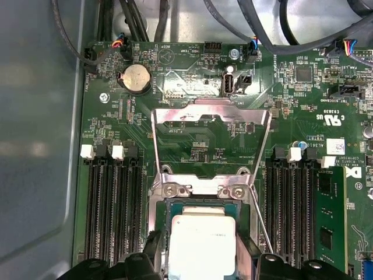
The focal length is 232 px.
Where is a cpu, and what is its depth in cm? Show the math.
Position in the image: (201, 241)
Opposite edges: (169, 243), (235, 243)
Apparent span = 235 - 169 = 66 px
Physical span ≈ 4.4 cm
Depth = focal length × physical span / apparent span = 232 × 4.4 / 66 = 15.5 cm
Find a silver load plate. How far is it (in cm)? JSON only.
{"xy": [210, 110], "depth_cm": 16.4}
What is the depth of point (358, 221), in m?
0.161
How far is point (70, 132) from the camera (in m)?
0.158
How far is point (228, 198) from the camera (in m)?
0.158
